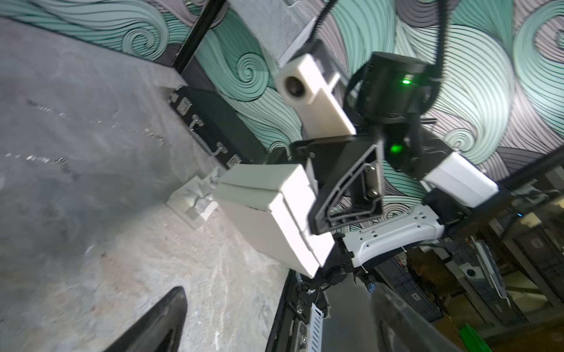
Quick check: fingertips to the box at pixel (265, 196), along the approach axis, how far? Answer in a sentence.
Along where the gripper points, the separation between its tips and the box at pixel (265, 196) is 50 millimeters.
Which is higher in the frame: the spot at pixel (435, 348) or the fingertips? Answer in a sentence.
The fingertips are higher in the frame.
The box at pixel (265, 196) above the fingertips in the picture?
Yep.
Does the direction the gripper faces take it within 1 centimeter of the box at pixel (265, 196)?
Nope.
